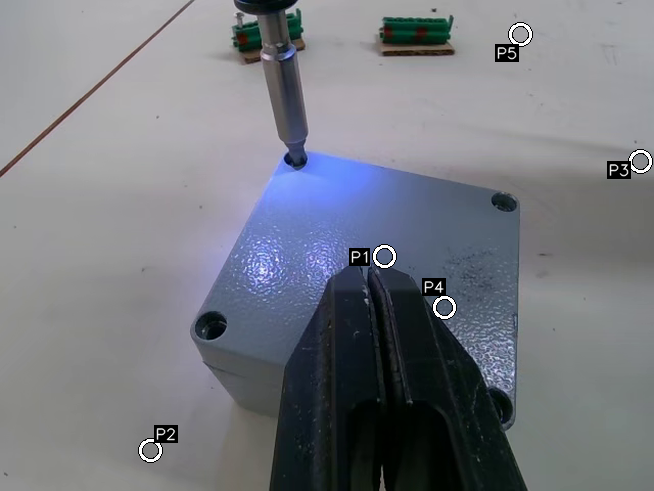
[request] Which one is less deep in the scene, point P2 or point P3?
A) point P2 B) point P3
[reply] A
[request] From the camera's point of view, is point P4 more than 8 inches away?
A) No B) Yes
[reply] A
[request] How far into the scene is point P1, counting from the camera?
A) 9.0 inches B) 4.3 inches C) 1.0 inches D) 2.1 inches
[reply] B
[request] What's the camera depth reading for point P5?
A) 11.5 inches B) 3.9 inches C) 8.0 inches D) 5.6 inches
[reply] A
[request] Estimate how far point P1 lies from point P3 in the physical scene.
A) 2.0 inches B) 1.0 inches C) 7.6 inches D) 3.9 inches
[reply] C
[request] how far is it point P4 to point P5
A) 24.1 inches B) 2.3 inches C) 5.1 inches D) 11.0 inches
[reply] D
